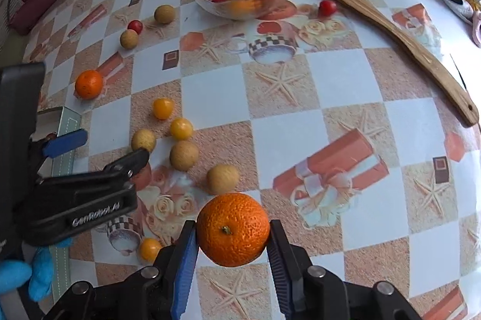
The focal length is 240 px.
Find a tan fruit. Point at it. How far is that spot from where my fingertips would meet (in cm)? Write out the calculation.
Where the fingertips would meet: pixel (233, 233), depth ≈ 12.9 cm
Tan fruit: pixel (223, 177), depth ≈ 18.9 cm
Ahead = object depth - fingertip depth = 18.9 - 12.9 = 6.0 cm
Right of the fingertips ≈ -0.8 cm
Down from the fingertips ≈ -2.9 cm
Total distance = √(ahead² + right² + down²) = √(6.0² + (-0.8)² + (-2.9)²) = 6.7 cm
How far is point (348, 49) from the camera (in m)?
0.204
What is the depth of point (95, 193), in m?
0.133
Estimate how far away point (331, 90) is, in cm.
20.2
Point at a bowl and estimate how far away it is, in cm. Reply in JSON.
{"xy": [251, 9], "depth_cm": 20.0}
